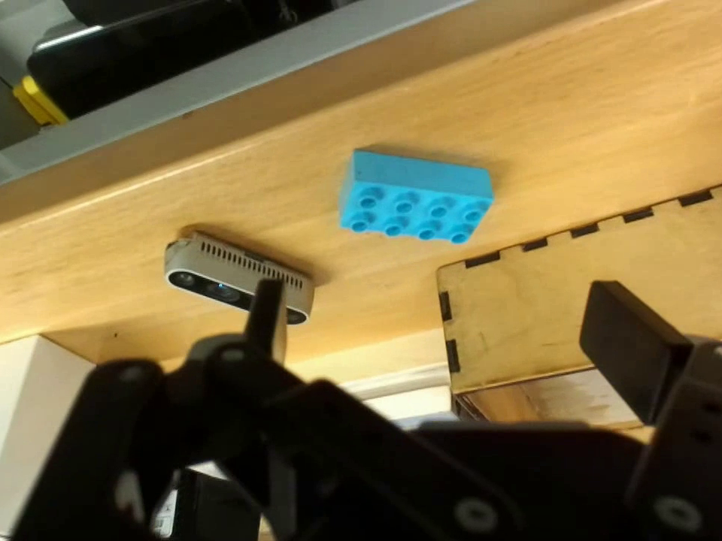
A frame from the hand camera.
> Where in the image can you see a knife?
No knife in this image.
> Locate a blue block with one point.
[419, 197]
